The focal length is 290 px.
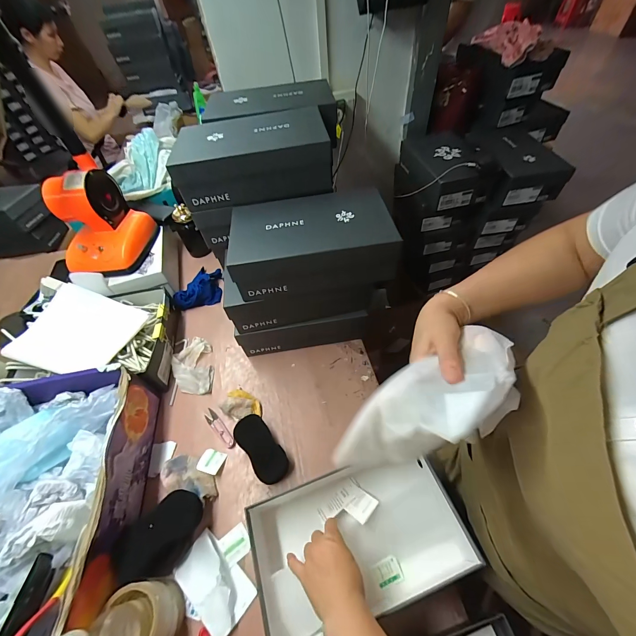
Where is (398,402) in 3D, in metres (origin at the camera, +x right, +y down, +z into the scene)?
(0.084, 0.088, 0.307)

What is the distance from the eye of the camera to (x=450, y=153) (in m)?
0.91

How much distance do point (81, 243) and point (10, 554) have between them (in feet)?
2.06

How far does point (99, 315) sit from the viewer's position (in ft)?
2.27

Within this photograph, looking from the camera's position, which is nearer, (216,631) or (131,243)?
(216,631)

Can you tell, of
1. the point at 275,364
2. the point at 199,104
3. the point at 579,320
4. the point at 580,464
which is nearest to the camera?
the point at 580,464

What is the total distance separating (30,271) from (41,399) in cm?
70.4

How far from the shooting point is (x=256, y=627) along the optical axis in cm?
43.3

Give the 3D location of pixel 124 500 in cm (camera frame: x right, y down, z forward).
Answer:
(-32.2, 30.4, 48.7)

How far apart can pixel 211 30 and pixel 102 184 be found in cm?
63.0

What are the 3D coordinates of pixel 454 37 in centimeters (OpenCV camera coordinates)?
(63.3, -129.7, 135.2)

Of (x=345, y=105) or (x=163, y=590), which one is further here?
(x=345, y=105)

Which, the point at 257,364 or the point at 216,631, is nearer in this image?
the point at 216,631

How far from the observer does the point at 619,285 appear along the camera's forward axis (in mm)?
222

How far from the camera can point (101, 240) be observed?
73.6 cm

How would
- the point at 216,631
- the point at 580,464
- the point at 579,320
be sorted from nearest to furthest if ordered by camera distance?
1. the point at 580,464
2. the point at 579,320
3. the point at 216,631

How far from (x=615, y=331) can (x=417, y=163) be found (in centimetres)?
92.5

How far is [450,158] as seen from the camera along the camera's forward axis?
89.0cm

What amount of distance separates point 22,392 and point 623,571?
32.15 inches

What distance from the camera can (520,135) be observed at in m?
1.08

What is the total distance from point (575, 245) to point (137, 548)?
2.426ft

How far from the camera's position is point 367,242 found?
491 mm

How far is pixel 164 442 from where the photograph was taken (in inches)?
23.73
